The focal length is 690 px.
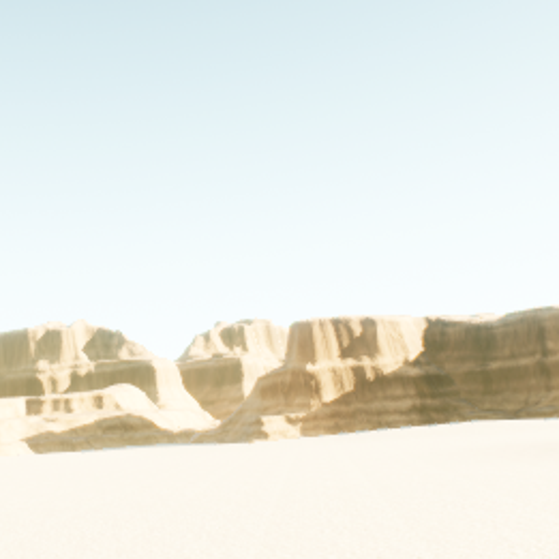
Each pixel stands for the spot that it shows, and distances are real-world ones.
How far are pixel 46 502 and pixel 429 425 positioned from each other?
60651mm

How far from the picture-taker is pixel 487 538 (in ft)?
56.5

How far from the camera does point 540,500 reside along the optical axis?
2333 centimetres

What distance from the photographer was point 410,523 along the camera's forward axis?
19.8 m

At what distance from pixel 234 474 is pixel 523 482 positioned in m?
17.1

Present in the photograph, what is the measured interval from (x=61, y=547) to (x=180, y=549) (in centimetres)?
363

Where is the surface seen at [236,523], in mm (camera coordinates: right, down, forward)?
(-1543, 7399, 21156)

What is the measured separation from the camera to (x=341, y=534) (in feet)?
60.8

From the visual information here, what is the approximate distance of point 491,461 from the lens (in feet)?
128

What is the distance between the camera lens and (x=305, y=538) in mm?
18110

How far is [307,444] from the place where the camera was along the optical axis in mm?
72790

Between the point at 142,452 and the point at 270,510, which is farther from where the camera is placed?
the point at 142,452

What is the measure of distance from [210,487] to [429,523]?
15.7 m

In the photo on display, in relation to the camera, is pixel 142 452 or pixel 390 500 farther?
pixel 142 452

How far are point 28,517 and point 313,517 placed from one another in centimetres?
1105

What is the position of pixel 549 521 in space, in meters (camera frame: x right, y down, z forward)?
(6.35, 6.06, 19.27)

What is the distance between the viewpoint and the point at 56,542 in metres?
18.9

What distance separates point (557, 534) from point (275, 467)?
1085 inches

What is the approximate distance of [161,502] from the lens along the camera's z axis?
2789 centimetres

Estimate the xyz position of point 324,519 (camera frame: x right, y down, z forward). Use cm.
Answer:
(101, 710, 2125)
